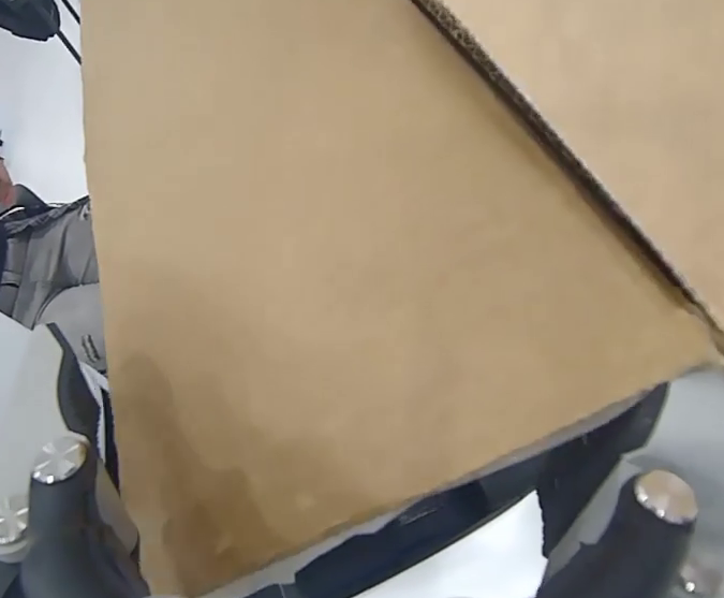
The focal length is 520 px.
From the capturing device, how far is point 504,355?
0.335ft

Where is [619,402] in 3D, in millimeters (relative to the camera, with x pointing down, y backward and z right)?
(18, -89, 44)

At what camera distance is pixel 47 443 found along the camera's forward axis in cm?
8.1

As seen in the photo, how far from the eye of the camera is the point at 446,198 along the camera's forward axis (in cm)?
11.8

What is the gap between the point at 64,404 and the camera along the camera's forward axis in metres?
0.09

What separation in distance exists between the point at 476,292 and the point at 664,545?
0.185 feet

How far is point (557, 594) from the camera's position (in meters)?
0.06

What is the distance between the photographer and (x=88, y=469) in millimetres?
79

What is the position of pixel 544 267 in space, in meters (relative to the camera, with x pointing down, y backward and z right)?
(-0.006, -0.103, 0.036)

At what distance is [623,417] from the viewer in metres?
0.09

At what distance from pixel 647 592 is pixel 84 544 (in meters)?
0.07

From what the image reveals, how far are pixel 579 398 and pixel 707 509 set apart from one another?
0.03m

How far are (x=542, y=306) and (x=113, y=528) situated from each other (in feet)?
0.28

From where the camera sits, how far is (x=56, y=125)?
2724 millimetres

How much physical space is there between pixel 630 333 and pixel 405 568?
0.59 m

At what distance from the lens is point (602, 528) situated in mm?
73

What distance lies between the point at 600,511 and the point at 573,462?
15 millimetres

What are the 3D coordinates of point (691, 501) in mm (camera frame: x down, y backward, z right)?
(27, -68, 44)
